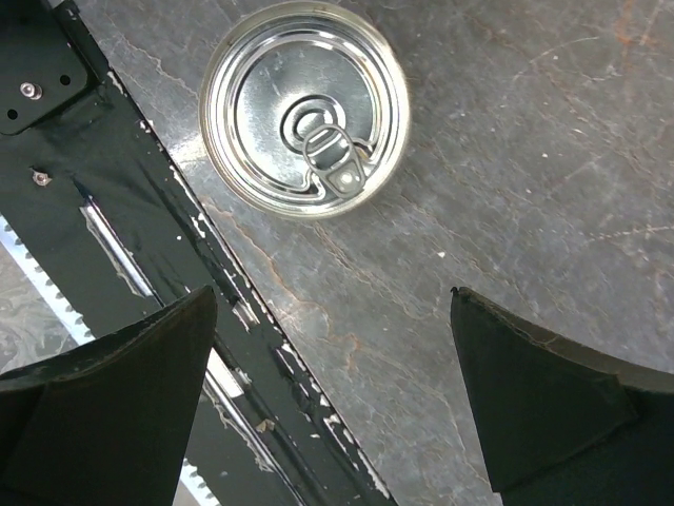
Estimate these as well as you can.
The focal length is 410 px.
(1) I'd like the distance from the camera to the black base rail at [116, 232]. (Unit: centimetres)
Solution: The black base rail at [116, 232] sits about 28 cm away.
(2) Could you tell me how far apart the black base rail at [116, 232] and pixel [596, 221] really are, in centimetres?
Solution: Somewhere around 33 cm.
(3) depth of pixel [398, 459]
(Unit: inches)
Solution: It's about 12 in away.
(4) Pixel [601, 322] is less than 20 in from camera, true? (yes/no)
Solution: yes
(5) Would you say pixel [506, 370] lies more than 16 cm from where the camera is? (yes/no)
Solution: no
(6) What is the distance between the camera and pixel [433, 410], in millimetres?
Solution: Its depth is about 309 mm.
